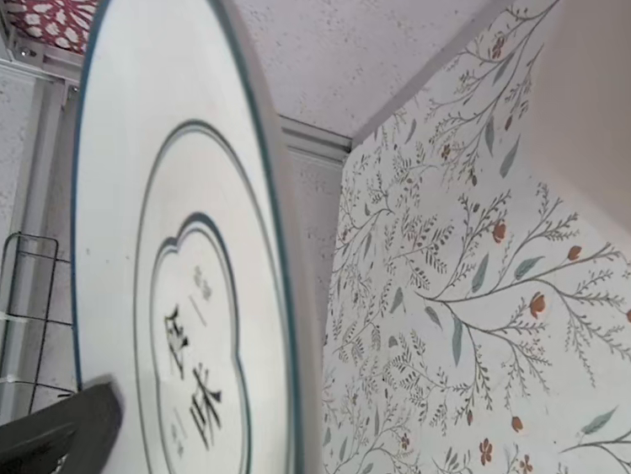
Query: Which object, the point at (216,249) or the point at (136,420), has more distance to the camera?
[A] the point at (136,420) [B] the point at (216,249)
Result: [A]
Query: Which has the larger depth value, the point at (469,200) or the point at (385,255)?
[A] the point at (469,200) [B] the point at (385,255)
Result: [B]
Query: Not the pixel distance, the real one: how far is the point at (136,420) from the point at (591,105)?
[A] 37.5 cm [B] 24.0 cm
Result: [B]
